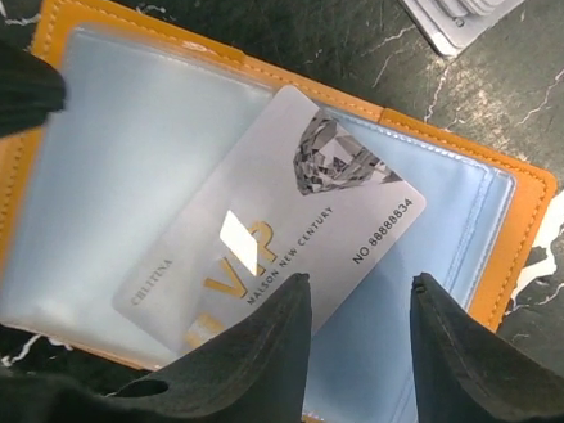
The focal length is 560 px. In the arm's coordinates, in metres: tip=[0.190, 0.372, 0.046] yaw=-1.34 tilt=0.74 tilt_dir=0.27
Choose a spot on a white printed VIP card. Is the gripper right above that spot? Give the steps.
White printed VIP card: at (302, 207)
Going straight down, the gripper lands at: (361, 267)
Offset right in the picture ≈ -0.017 m
Offset up in the picture ≈ 0.018 m
Picture right, in the arm's axes = (cos(yaw), sin(yaw)) = (cos(-1.34), sin(-1.34)) = (0.229, -0.973)
Picture up, in the arm's axes = (-sin(yaw), cos(yaw)) = (0.973, 0.229)
Move = offset right × picture right + offset up × picture up = -0.017 × (0.229, -0.973) + 0.018 × (0.973, 0.229) = (0.014, 0.021) m
New position = tip + move = (0.190, 0.372) + (0.014, 0.021) = (0.204, 0.393) m
Length of the move = √(0.014² + 0.021²) = 0.025 m
Lined up (within 0.02 m)? 0.025 ≥ 0.02, so no
